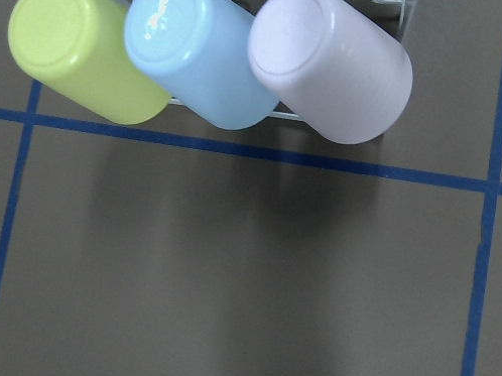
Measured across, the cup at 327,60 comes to 6 cm.
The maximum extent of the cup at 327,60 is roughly 10 cm.
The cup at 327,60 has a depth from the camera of 23 cm.
